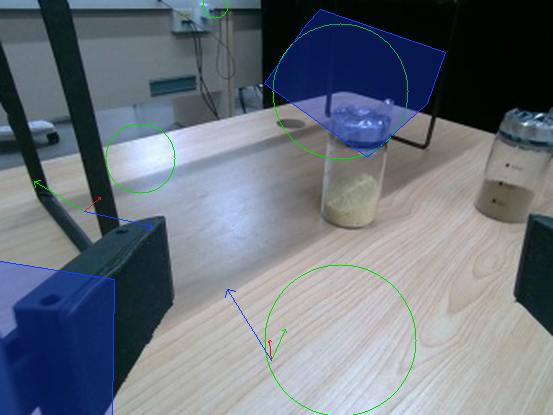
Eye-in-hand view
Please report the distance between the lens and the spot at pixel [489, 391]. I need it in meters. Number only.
0.245

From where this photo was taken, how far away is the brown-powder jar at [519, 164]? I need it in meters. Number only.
0.406

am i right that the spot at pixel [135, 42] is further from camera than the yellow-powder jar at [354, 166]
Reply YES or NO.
YES

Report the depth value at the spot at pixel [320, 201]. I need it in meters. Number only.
0.465

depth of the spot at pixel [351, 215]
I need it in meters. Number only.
0.407

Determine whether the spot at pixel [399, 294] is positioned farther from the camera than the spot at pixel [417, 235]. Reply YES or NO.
NO

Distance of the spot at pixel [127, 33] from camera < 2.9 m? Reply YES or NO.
YES

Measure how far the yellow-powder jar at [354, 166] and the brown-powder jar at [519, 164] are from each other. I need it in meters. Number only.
0.196

